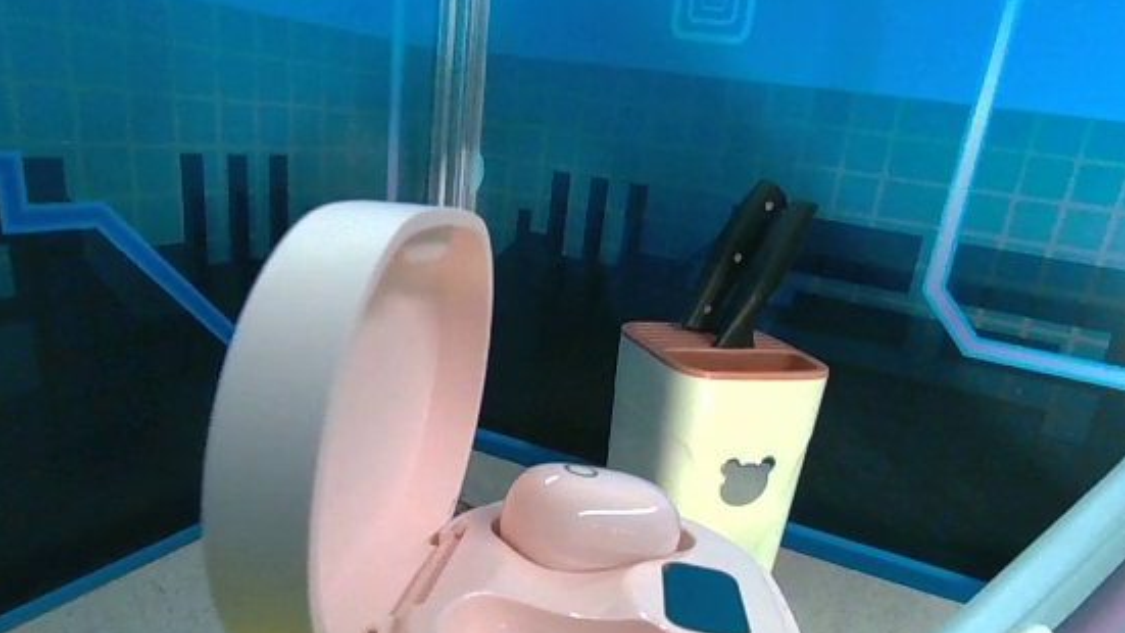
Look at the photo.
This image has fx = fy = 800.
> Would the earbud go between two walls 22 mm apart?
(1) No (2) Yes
(2) Yes
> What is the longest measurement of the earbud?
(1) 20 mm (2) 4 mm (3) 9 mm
(1) 20 mm
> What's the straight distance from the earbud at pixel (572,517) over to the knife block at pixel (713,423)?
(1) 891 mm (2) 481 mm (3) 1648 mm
(2) 481 mm
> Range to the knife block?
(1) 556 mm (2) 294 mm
(1) 556 mm
